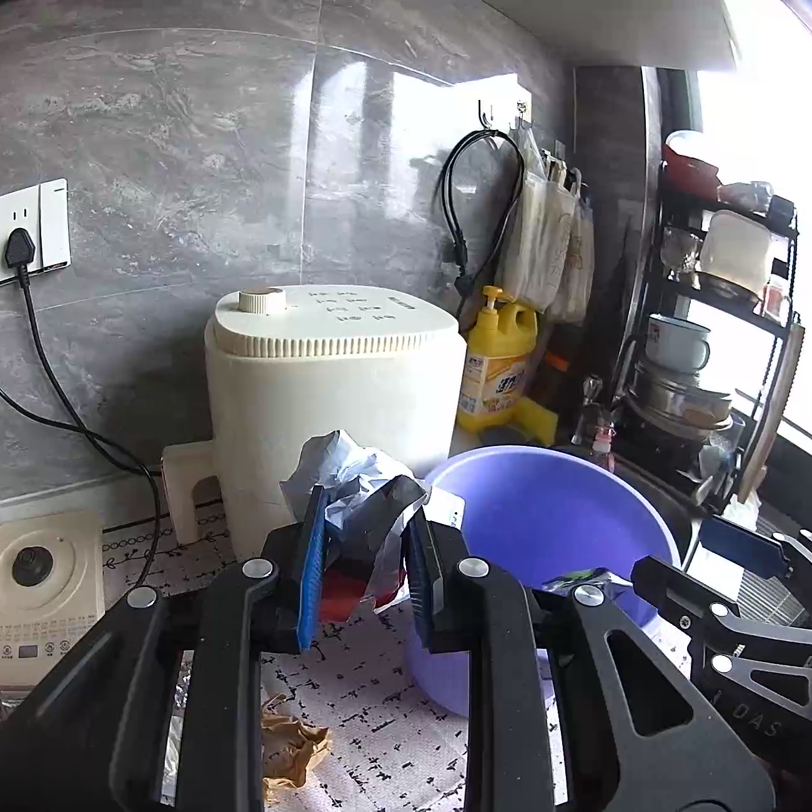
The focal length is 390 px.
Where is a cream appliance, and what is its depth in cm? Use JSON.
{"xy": [301, 362], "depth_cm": 22.1}
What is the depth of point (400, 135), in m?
0.414
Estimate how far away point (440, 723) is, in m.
0.221
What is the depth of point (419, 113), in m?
0.412
